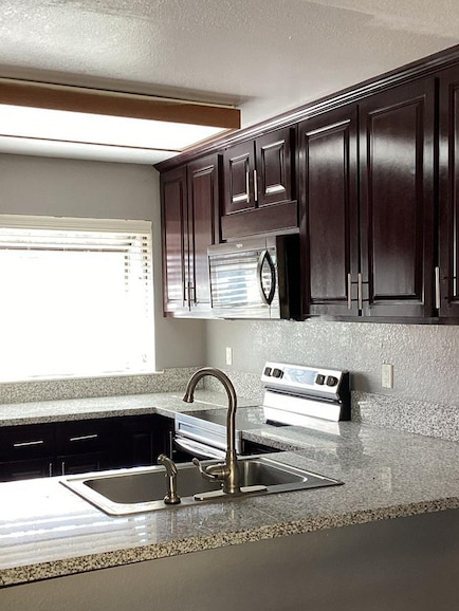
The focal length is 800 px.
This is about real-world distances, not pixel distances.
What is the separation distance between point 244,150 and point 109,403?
159 cm

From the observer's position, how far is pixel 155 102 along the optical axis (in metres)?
3.10

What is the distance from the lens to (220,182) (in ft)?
13.4

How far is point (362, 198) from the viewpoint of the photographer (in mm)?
3108

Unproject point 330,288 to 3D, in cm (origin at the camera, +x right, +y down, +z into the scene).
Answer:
(42, -7, 330)

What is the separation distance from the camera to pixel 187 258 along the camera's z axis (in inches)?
175

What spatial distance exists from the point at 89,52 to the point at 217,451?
1845 mm

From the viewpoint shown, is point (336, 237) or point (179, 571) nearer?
point (179, 571)

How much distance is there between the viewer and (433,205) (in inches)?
109

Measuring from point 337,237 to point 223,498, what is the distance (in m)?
1.33

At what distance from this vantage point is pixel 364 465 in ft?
8.90

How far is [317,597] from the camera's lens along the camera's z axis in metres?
2.25

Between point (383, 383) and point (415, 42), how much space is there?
1.51 meters

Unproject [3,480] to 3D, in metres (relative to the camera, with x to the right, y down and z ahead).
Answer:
(-1.12, 0.86, 3.89)

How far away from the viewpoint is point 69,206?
4.59 meters

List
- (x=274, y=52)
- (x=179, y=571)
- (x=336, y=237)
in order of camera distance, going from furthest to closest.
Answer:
(x=336, y=237), (x=274, y=52), (x=179, y=571)

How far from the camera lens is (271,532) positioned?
2036mm

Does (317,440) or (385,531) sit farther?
(317,440)

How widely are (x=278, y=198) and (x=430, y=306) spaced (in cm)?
109

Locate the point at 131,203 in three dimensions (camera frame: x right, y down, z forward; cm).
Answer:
(-58, -61, 478)

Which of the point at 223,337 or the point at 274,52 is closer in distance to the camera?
the point at 274,52

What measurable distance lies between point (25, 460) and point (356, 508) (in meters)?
2.29

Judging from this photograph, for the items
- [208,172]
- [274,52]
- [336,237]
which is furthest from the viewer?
[208,172]
